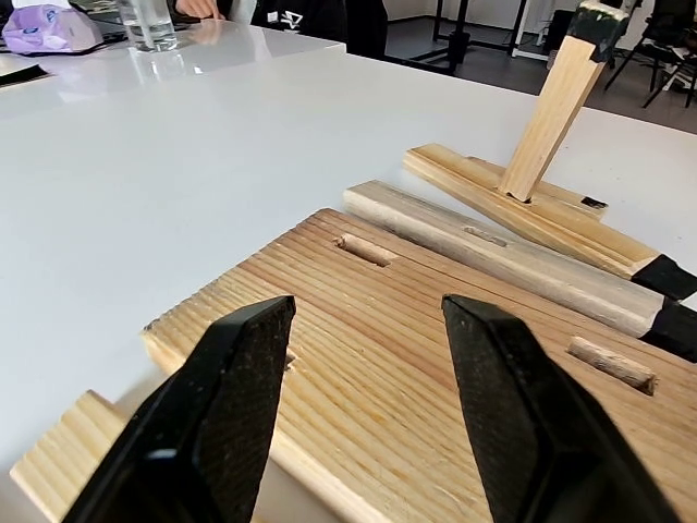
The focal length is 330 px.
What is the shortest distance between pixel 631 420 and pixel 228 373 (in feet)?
0.518

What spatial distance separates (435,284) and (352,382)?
77 millimetres

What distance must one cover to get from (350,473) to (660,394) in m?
0.138

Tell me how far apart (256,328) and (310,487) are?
0.081 meters

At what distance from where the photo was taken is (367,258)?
0.208 meters

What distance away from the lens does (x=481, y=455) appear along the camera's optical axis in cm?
7.3

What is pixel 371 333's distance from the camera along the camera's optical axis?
6.18 inches

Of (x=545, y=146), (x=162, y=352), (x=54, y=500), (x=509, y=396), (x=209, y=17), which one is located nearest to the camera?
(x=509, y=396)

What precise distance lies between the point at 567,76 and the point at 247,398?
25.6 cm

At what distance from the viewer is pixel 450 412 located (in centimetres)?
13.1

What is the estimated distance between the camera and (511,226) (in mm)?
253

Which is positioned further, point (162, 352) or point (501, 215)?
point (501, 215)

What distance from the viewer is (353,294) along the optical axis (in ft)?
0.576

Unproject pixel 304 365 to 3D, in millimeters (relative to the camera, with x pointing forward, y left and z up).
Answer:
(142, 23, -36)

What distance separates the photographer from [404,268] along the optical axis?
193 mm

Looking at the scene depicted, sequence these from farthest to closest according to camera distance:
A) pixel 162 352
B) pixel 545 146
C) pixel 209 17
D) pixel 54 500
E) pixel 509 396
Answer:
pixel 209 17
pixel 545 146
pixel 162 352
pixel 54 500
pixel 509 396

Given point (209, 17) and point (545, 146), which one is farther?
point (209, 17)

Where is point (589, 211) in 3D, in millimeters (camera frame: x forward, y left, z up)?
(272, -191, 57)

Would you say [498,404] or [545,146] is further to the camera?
[545,146]

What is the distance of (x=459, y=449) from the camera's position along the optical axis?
121 millimetres

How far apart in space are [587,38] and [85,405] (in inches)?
12.31

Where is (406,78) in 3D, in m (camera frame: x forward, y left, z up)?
(0.540, -0.081, 0.331)

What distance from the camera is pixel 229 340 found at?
6.8 centimetres
